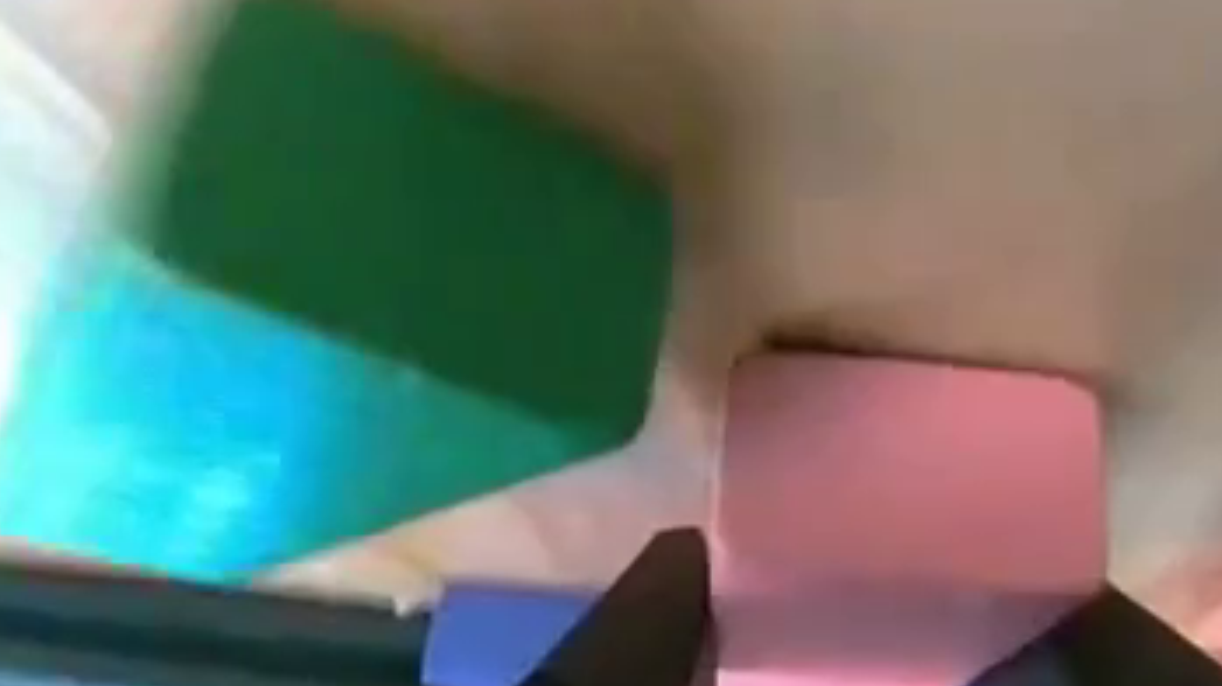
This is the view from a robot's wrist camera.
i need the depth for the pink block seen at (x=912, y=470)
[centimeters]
8.3cm

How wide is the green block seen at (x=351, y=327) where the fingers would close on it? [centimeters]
2.6cm

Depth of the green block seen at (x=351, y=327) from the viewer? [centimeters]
5.7cm

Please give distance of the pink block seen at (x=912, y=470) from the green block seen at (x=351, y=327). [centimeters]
4.2cm

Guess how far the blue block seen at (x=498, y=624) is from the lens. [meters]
0.173m

